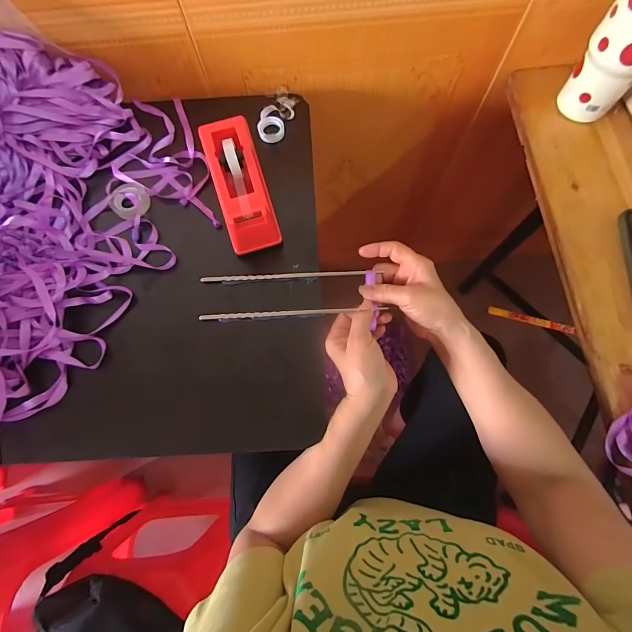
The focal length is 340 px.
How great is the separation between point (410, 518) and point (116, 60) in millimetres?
695

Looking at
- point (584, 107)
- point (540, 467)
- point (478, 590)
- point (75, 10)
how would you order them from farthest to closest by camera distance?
point (584, 107) → point (75, 10) → point (540, 467) → point (478, 590)

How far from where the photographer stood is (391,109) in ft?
1.987

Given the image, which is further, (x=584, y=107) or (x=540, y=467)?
(x=584, y=107)

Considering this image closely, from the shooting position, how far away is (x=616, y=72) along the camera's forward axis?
0.435 metres

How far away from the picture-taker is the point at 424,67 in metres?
0.531

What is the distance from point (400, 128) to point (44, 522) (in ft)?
3.754

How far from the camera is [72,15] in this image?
0.435m

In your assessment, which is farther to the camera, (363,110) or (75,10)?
(363,110)

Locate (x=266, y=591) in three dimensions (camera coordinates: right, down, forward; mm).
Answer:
(-41, 227, 285)

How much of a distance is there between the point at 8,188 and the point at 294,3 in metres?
0.451

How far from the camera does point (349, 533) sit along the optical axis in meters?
0.318

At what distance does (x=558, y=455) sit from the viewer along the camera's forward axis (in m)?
0.347

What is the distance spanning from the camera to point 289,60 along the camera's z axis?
0.507 meters

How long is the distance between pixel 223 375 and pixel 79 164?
0.373 meters

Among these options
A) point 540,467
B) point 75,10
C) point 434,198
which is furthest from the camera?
point 434,198

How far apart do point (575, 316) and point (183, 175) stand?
551 mm

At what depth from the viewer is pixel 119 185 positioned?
472mm

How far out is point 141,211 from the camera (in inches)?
17.98

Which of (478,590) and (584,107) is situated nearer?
(478,590)

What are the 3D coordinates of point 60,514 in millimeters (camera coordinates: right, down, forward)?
(-620, 483, 838)

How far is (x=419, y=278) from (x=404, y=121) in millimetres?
395

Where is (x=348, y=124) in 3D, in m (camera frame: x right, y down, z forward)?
(0.060, -0.350, 0.629)
